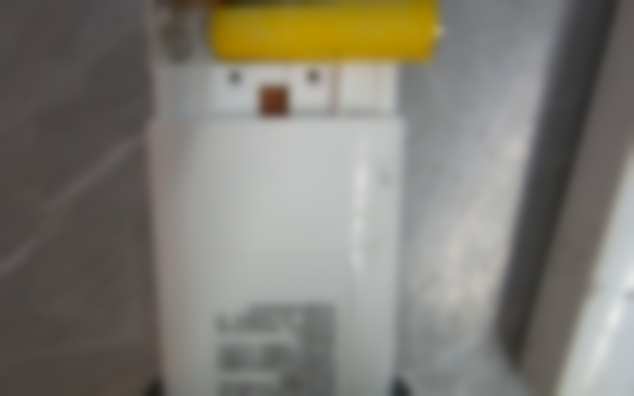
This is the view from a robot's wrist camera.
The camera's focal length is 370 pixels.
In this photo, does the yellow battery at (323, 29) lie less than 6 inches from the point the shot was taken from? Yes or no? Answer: yes
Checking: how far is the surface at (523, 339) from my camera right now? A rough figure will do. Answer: 4 inches from the camera.
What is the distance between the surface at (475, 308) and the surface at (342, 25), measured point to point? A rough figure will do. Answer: It's about 3 inches.
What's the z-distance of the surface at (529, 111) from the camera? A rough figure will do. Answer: Around 3 inches.
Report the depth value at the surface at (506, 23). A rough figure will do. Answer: Roughly 3 inches.
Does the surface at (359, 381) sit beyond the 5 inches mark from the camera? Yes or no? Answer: no
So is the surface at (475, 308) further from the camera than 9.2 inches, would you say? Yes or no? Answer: no
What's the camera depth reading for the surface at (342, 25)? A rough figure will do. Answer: It's 3 inches away.
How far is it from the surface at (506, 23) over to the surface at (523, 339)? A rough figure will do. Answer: I'd say 3 inches.
